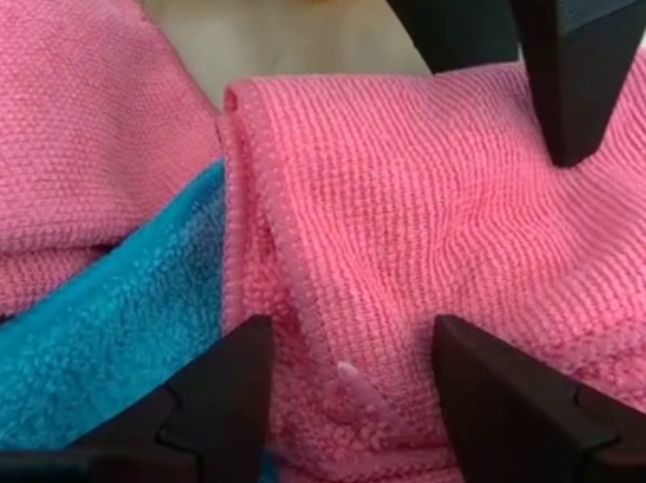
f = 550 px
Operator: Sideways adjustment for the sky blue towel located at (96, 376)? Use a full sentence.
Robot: I need to move sideways to line up with the sky blue towel located at (96, 376), and the move is 4.9 centimetres left.
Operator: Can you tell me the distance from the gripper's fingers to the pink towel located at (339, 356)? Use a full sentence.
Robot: The straight-line distance between the gripper tips and the pink towel located at (339, 356) is 0.8 centimetres.
